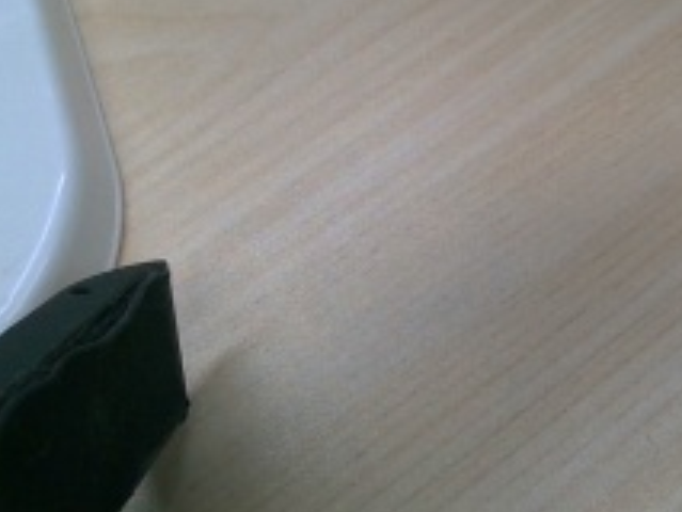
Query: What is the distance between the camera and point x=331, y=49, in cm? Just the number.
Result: 13.2
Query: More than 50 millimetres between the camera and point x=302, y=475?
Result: yes
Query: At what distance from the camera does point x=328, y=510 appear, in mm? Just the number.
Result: 97
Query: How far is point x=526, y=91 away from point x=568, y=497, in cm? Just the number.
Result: 7.0
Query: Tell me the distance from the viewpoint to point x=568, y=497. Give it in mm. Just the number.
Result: 92
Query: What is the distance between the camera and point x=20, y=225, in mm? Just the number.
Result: 115
